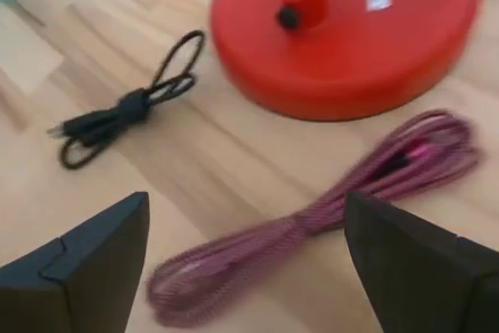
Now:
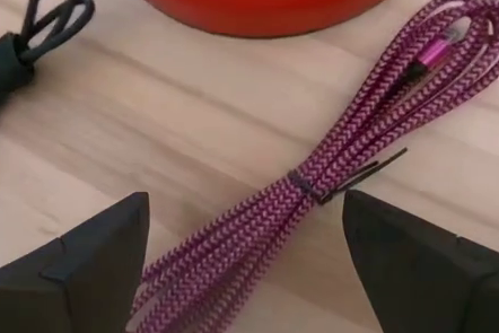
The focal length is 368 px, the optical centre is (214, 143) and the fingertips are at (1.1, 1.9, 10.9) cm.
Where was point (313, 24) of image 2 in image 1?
[339, 115]
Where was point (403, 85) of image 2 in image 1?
[391, 169]
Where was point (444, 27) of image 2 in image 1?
[424, 133]
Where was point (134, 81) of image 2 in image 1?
[210, 133]
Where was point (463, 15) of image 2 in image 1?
[440, 126]
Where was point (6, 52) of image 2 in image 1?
[136, 99]
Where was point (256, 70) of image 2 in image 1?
[293, 140]
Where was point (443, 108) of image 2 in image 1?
[415, 189]
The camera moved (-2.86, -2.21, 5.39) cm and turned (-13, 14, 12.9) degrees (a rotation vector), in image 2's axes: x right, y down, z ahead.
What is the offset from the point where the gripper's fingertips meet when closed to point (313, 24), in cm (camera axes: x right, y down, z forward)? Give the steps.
In image 1: (339, 115)
Lens distortion: small
Corrected for the turn = (339, 115) rotated by (13, -14, -12.9) degrees = (230, 14)
Shift in x = 230 − 313 = -83 px
Pixels from centre = 230 − 214 = 16 px
Depth = (focal length × move right − pixels from centre × move ahead) ÷ shift = (368 × (-2.86) − 16 × 5.39) ÷ (-83) = (-1052.48 − 86.24) ÷ (-83) = -1138.72 ÷ (-83) = 13.7 cm
Right of the camera = (x − centre x) × depth ÷ focal length = (313 − 214) × 13.7 ÷ 368 = 3.7 cm
Down from the camera = (y − centre y) × depth ÷ focal length = (24 − 143) × 13.7 ÷ 368 = -4.4 cm
From the fingertips = (right, down, depth) − fingertips = (3.7, -4.4, 13.7) − (1.1, 1.9, 10.9) = (2.6, -6.3, 2.8) cm
Between the fingers? no
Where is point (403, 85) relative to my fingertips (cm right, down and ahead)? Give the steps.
In image 1: (391, 169)
Lens distortion: small
Corrected for the turn = (391, 169) rotated by (13, -14, -12.9) degrees = (285, 58)
Shift in x = 285 − 403 = -118 px
Pixels from centre = 285 − 214 = 71 px
Depth = (focal length × move right − pixels from centre × move ahead) ÷ shift = (368 × (-2.86) − 71 × 5.39) ÷ (-118) = (-1052.48 − 382.69) ÷ (-118) = -1435.17 ÷ (-118) = 12.2 cm
Right of the camera = (x − centre x) × depth ÷ focal length = (403 − 214) × 12.2 ÷ 368 = 6.3 cm
Down from the camera = (y − centre y) × depth ÷ focal length = (85 − 143) × 12.2 ÷ 368 = -1.9 cm
From the fingertips = (right, down, depth) − fingertips = (6.3, -1.9, 12.2) − (1.1, 1.9, 10.9) = (5.2, -3.8, 1.3) cm
Between the fingers? no
